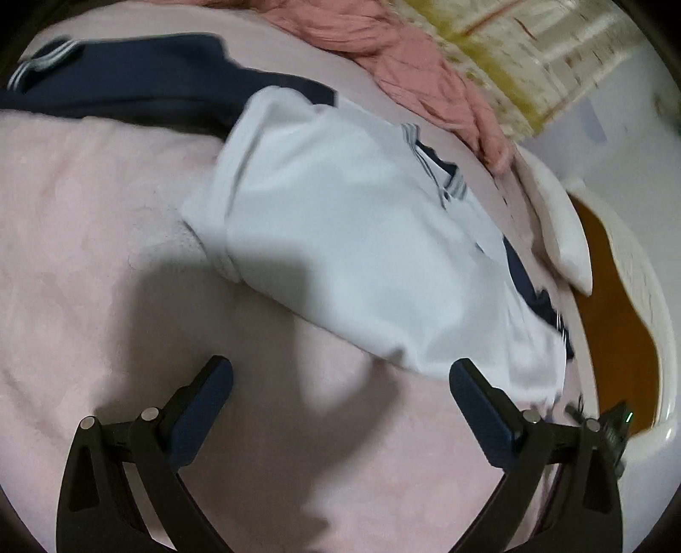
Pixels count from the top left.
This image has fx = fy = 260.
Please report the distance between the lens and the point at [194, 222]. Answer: Approx. 12.0cm
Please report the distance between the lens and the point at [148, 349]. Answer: Approx. 9.0cm
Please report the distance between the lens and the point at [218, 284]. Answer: Approx. 12.3cm
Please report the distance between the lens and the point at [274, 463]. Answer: Approx. 9.4cm
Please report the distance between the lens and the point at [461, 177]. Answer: Approx. 48.2cm
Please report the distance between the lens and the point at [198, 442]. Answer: Approx. 6.5cm
